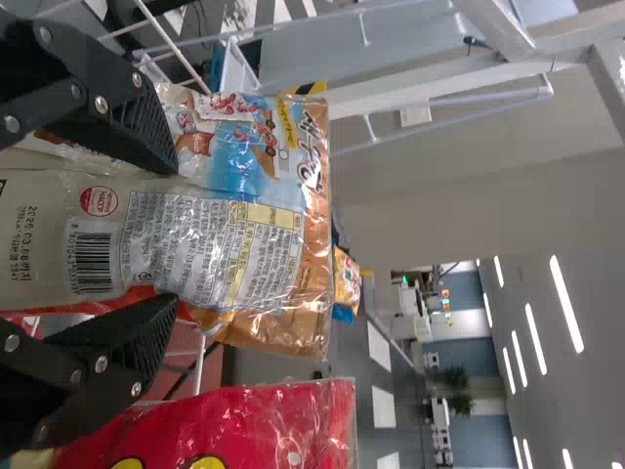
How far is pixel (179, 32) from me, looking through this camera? The camera sees pixel (179, 32) at a depth of 209.5 cm.
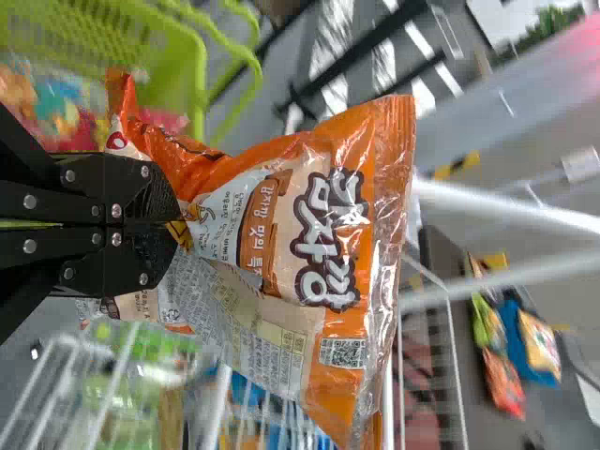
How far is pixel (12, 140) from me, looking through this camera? The camera sees pixel (12, 140) at a depth of 10.2 cm.
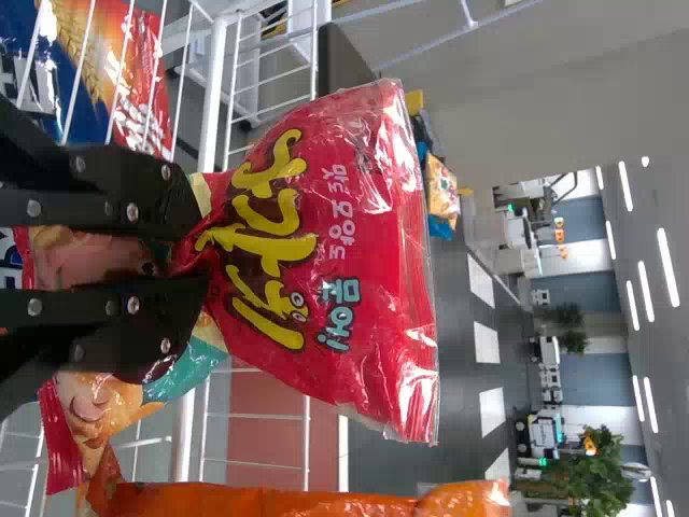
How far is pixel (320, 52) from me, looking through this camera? The camera sees pixel (320, 52) at a depth of 102.6 cm.
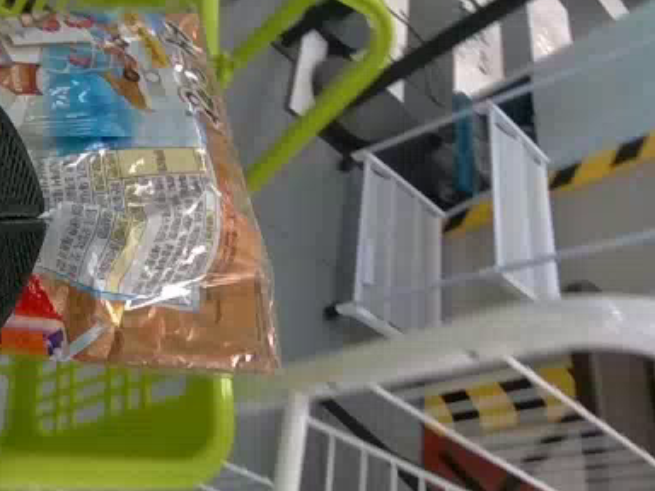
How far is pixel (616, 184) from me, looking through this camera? The camera sees pixel (616, 184) at a depth of 187.8 cm.
